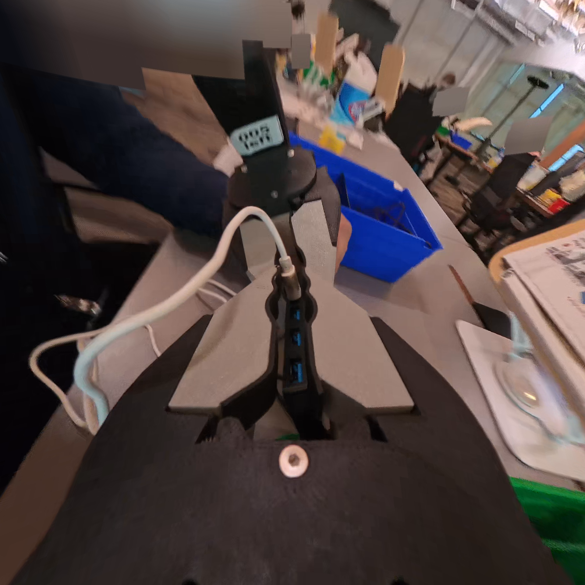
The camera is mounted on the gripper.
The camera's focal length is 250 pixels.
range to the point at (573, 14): 440 cm.
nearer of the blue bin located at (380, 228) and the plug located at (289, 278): The plug.
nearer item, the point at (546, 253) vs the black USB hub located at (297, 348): The black USB hub located at (297, 348).
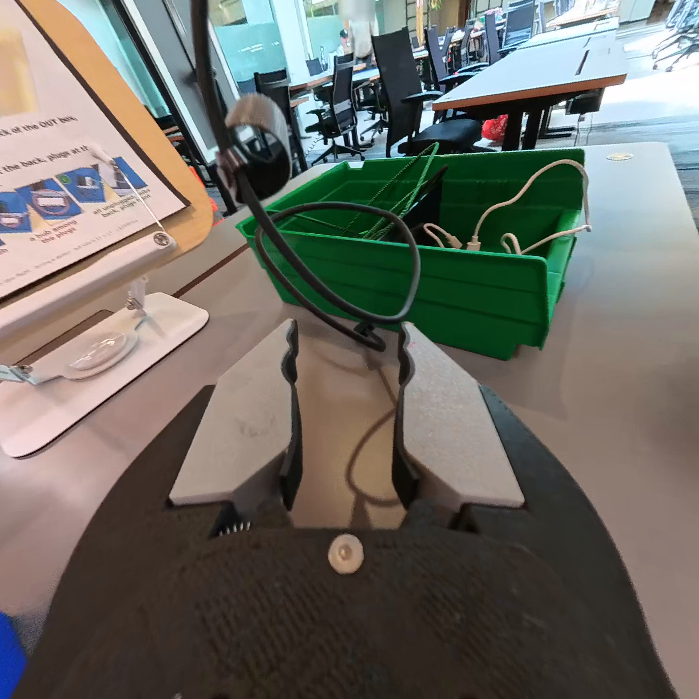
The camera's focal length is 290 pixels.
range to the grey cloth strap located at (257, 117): 10 cm.
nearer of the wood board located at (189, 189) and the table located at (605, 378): The table.
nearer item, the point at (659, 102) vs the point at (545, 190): The point at (545, 190).
